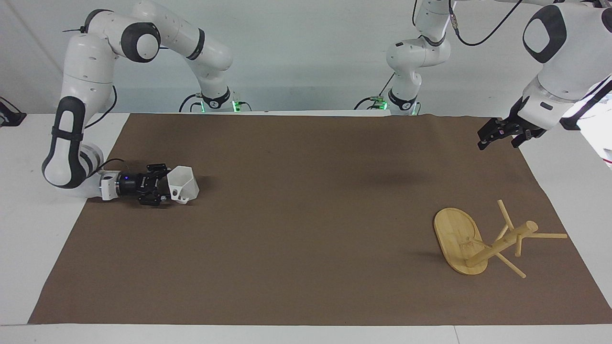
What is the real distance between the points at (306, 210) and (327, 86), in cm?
115.1
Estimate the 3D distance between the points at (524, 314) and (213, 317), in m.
0.850
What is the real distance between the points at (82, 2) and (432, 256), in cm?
190.0
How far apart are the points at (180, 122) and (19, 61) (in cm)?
128.2
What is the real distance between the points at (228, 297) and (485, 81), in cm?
199.0
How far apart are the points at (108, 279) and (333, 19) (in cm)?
148.8
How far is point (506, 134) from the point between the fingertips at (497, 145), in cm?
8.3
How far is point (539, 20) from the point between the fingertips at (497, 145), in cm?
30.1
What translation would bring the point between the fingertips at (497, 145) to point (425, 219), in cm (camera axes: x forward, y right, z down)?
21.5, -9.5, 22.2
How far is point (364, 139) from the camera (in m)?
1.172
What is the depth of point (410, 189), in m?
1.037
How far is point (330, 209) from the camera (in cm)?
98.8
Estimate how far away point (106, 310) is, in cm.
79.3
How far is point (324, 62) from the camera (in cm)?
175.5
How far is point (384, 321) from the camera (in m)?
0.788
